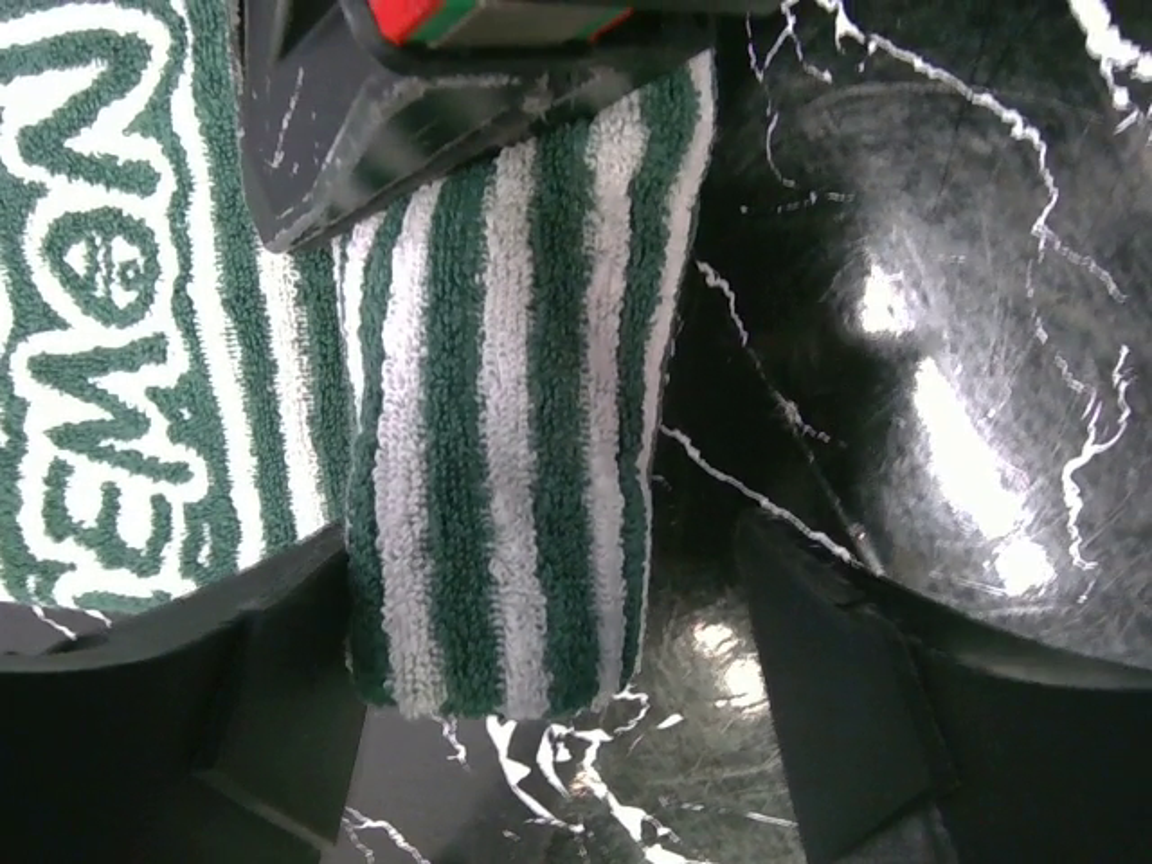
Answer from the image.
**Looking at the gripper camera image, is the striped towel at (510, 310) narrower than 10 centimetres? Reply YES or NO.**
YES

**how far and which way, in camera directions (left/right, up/down, forward/back), is the striped towel at (510, 310) from the cloth at (438, 378)? Roughly is fine.**
1 centimetre to the right, 1 centimetre up, 0 centimetres back

